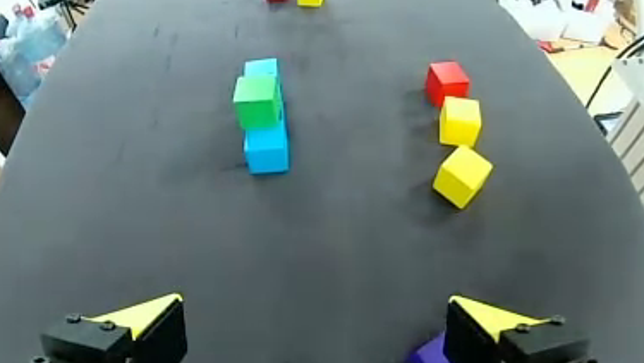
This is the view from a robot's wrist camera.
Viewing this photo the right way up, on which side of the purple cube at pixel (x=428, y=360) does the green cube at pixel (x=256, y=97) appear: left or right? Return JSON.

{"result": "left"}

In OpenGL-style texture coordinates with v = 0 at the bottom of the image, which has the greater v, the purple cube at pixel (x=428, y=360) or the green cube at pixel (x=256, y=97)? Return JSON.

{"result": "the green cube"}

If this photo were flipped top-to-bottom, would the green cube at pixel (x=256, y=97) appear to the right or left of the purple cube at pixel (x=428, y=360)? Return JSON.

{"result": "left"}

If the camera may only move in a straight line, which of the green cube at pixel (x=256, y=97) or the purple cube at pixel (x=428, y=360) is the longer trip to bump? Return JSON.

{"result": "the green cube"}

Suppose the green cube at pixel (x=256, y=97) and the purple cube at pixel (x=428, y=360) traded spots. Would the green cube at pixel (x=256, y=97) then be farther from the camera than the purple cube at pixel (x=428, y=360)? Return JSON.

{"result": "no"}

